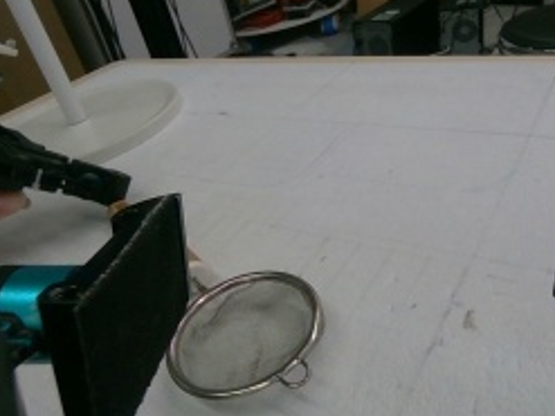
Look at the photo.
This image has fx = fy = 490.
(1) Looking at this photo, what's the depth of the strainer bowl at (246, 331)?
Solution: 23 centimetres.
(2) What's the z-distance of pixel (425, 190) from the camera?
Solution: 28 centimetres.
(3) For my depth test, please say which of pixel (506, 268) and pixel (120, 127) is the farther object.
Solution: Pixel (120, 127).
